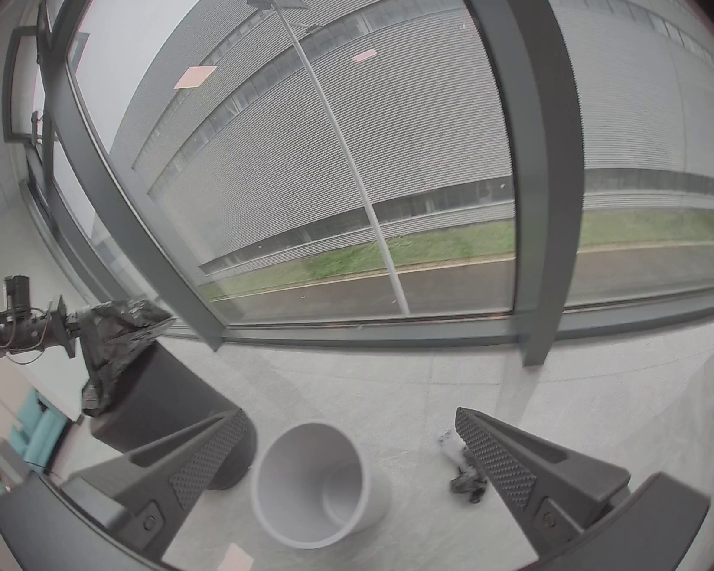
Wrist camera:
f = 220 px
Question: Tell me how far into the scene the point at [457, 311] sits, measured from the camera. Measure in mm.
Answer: About 667 mm from the camera.

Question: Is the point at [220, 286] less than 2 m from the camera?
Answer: Yes

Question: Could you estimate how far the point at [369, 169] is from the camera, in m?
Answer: Approximately 0.481 m.

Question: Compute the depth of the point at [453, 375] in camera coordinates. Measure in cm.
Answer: It's about 58.7 cm away.

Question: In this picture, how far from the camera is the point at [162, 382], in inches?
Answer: 16.0 in or so.

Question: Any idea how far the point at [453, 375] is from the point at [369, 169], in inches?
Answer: 22.9 in or so.

